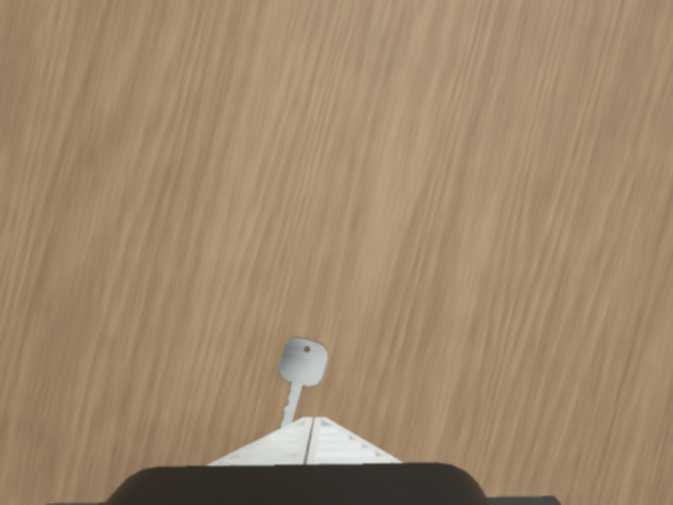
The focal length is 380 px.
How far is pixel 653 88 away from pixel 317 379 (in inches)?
10.18

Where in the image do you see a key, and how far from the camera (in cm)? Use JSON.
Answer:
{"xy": [301, 368], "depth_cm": 21.7}

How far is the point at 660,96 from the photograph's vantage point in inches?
8.62

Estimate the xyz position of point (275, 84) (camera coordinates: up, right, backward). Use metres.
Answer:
(0.096, -0.035, -0.216)

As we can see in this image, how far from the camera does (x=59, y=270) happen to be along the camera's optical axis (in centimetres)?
21.7

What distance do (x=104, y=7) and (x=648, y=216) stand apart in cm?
33.7

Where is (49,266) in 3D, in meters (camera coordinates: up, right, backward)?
(-0.008, -0.166, -0.217)

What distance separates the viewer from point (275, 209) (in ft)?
0.714

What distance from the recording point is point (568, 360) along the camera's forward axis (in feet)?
0.729

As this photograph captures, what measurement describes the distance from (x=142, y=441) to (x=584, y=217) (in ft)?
0.952

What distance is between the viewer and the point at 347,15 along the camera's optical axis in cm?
21.5

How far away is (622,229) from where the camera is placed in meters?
0.221

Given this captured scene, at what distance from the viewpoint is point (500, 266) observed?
0.220 meters

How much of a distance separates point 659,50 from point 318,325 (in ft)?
0.834

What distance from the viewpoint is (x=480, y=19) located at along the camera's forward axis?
21.6cm
